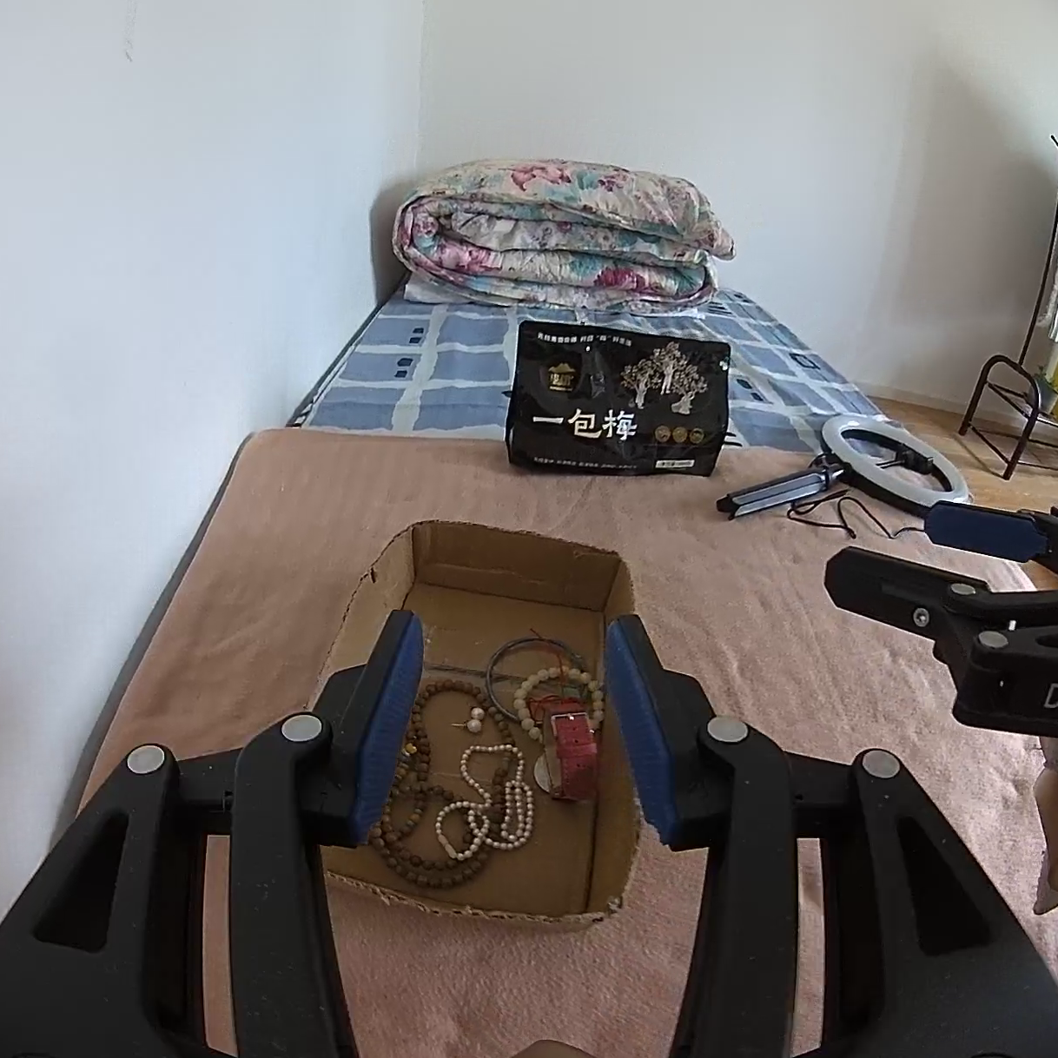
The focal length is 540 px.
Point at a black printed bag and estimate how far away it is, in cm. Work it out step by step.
Location: (602, 399)
Opposite edges: (611, 473), (627, 330)
Apparent size = √((627 - 611)² + (473 - 330)²) = 144 px
Physical size ≈ 15.0 cm
Depth = focal length × physical size / apparent size = 540 × 15.0 / 144 = 56.2 cm
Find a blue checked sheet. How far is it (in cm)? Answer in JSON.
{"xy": [428, 367], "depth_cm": 83.3}
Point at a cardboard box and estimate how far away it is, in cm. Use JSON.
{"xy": [481, 587], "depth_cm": 41.6}
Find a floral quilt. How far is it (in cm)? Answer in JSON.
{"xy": [558, 234], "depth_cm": 104.5}
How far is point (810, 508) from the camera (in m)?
0.548
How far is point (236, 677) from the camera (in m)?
0.331
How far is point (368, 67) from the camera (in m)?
0.771
